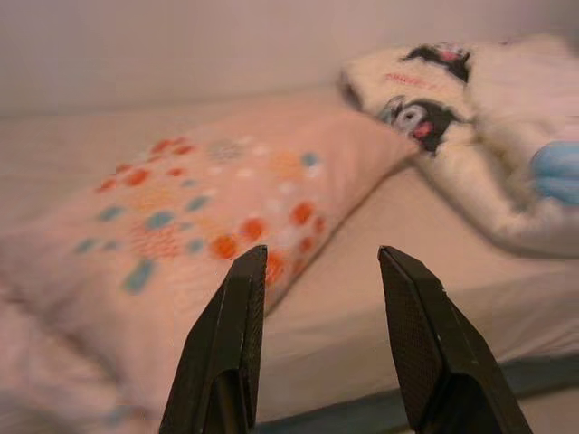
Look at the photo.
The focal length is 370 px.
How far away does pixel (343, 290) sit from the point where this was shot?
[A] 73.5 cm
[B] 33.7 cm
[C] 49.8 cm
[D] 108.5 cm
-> C
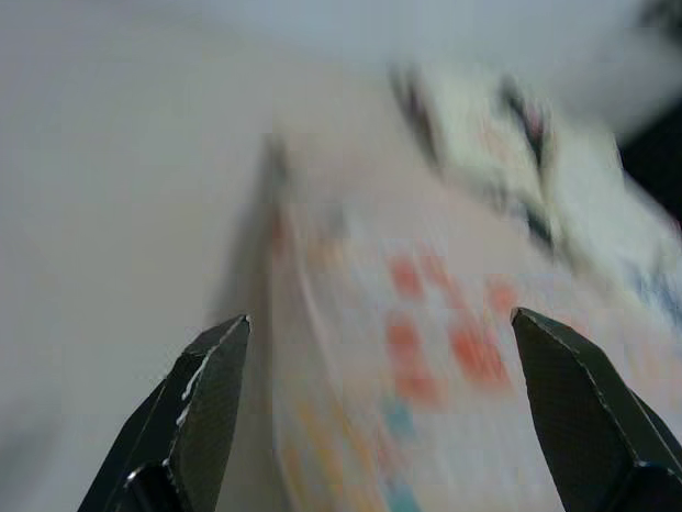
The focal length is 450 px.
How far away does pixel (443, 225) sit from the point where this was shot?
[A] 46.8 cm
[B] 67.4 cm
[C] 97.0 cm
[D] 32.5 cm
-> A
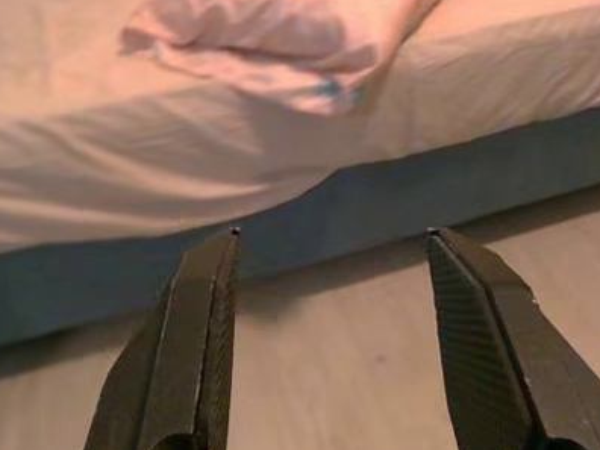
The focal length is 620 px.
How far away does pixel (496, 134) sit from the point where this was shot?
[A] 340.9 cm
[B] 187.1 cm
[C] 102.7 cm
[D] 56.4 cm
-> C
